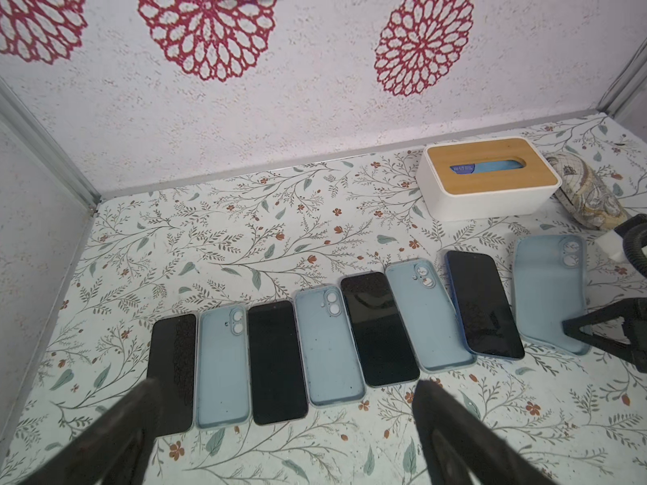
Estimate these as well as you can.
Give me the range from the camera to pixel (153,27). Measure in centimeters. 37.5
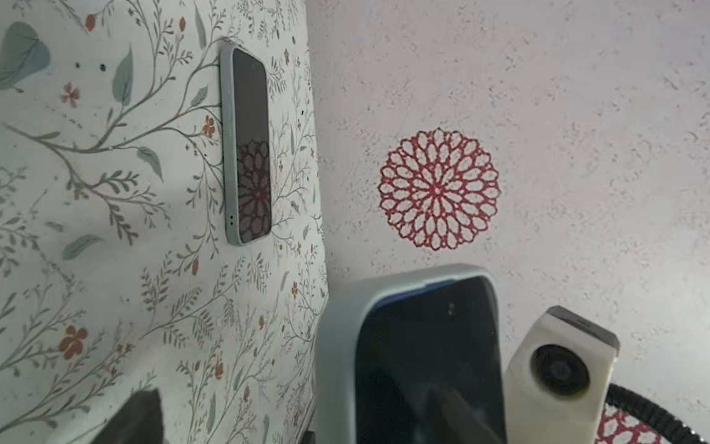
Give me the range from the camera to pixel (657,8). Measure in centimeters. 54.2
